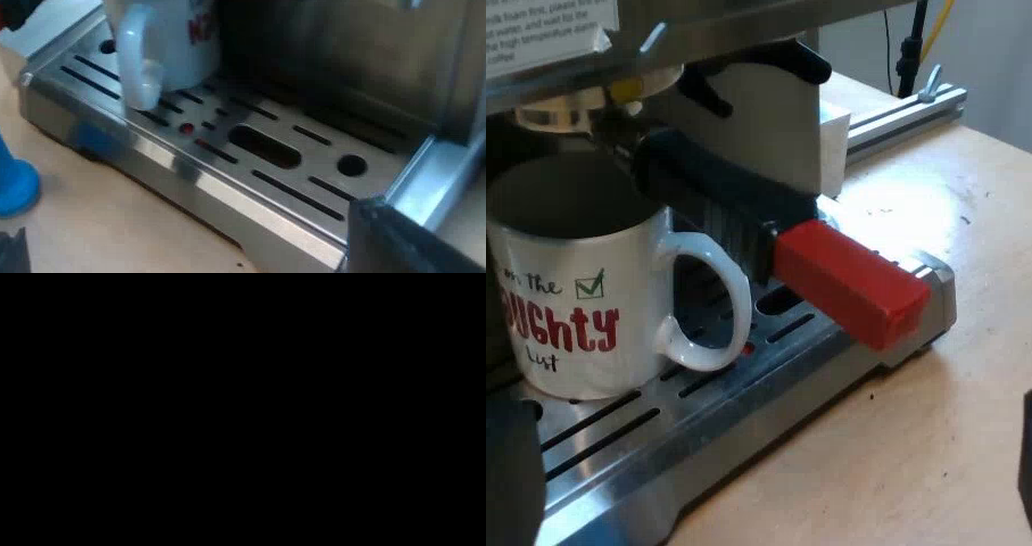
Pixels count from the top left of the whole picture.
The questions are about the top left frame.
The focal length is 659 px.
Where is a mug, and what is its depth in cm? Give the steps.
Location: (159, 21)
Edges: (108, 25), (215, 1)
Apparent span = √((215 - 108)² + (25 - 1)²) = 110 px
Real span ≈ 7.7 cm
Depth = focal length × real span / apparent span = 659 × 7.7 / 110 = 46.1 cm
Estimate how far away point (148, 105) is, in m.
0.453
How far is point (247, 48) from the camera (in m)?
0.511
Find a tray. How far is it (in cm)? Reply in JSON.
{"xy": [246, 192], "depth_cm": 41.8}
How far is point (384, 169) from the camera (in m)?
0.415
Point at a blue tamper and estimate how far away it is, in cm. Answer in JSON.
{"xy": [2, 176], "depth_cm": 48.9}
